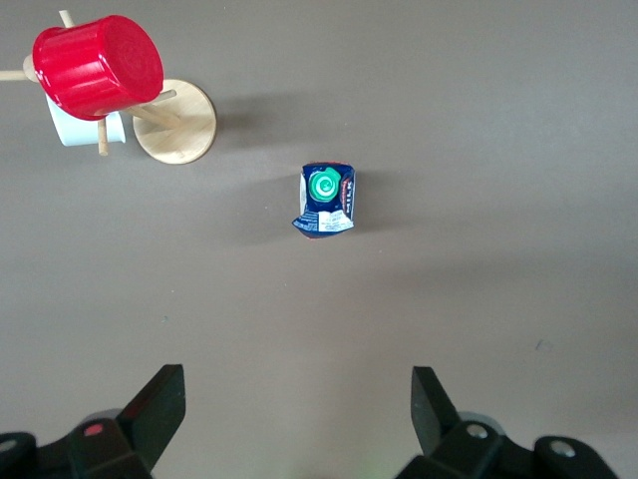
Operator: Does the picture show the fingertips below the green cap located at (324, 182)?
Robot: Yes.
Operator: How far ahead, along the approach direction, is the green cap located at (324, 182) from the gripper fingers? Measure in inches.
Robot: 10.0 in.
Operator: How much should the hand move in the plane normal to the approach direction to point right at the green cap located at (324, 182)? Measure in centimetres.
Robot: Right: 1.2 cm; up: 10.5 cm.
